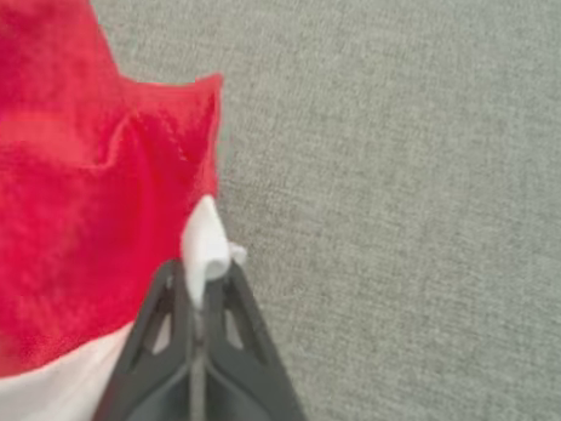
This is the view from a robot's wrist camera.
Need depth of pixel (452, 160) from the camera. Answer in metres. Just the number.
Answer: 0.174
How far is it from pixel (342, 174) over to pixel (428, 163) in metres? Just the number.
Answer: 0.025
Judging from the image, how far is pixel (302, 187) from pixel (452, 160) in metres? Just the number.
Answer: 0.044
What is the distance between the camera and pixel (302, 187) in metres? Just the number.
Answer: 0.160
